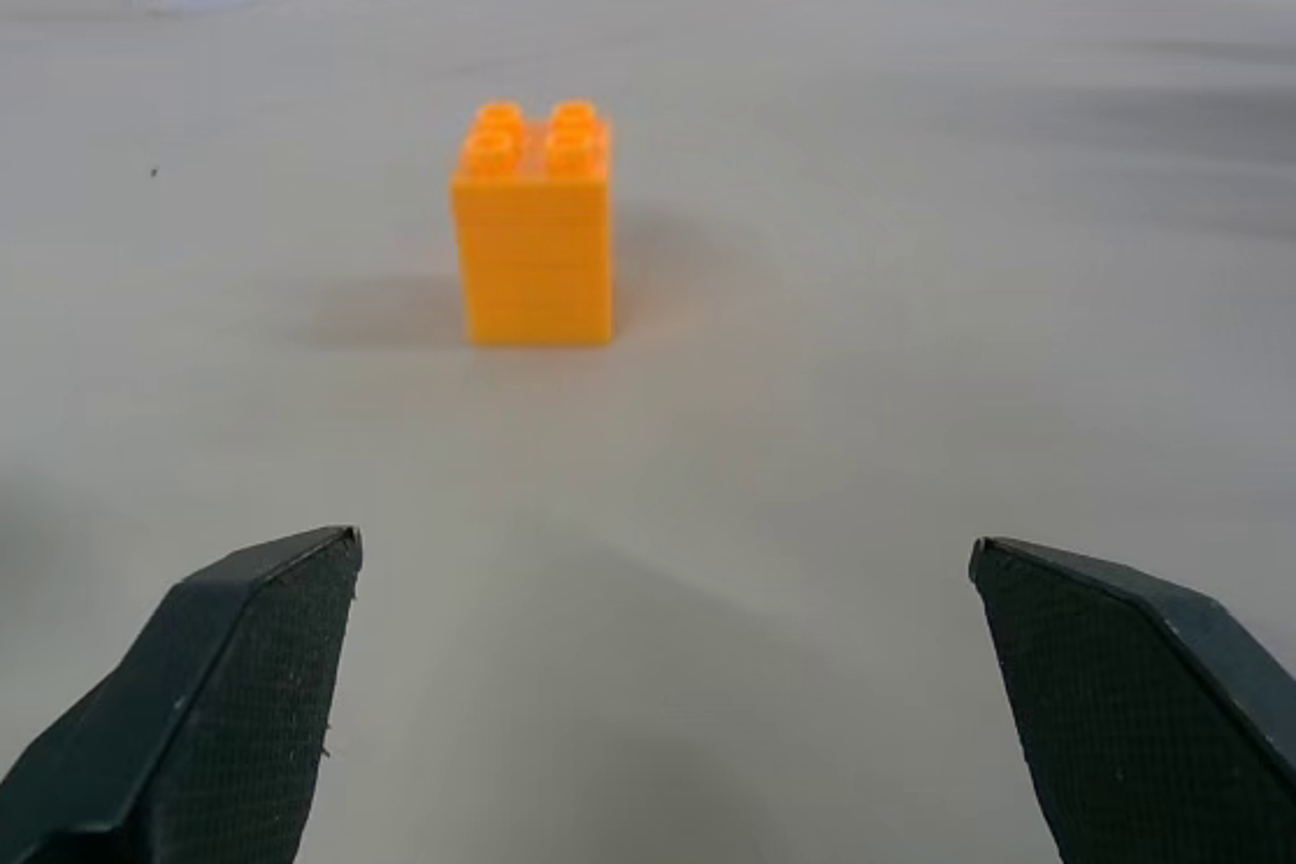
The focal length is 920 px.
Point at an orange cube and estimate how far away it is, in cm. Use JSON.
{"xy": [530, 184], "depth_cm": 19.1}
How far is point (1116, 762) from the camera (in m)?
0.074
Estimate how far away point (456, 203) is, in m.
0.194
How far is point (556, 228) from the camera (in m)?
0.197
